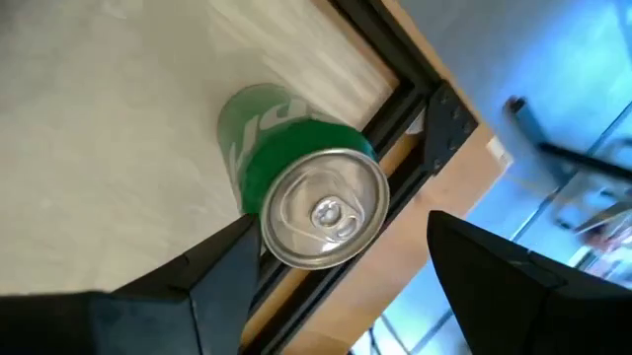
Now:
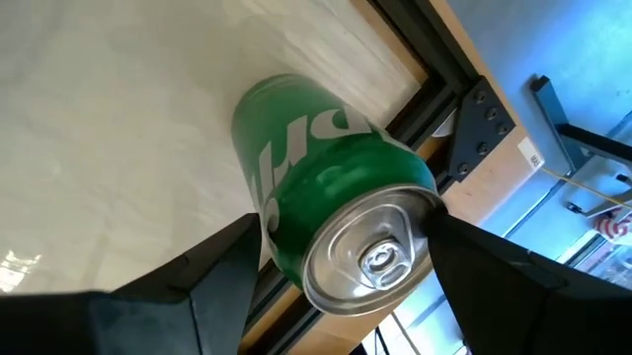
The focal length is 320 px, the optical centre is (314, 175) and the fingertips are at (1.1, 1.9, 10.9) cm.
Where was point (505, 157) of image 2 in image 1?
[475, 154]
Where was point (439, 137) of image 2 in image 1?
[412, 134]
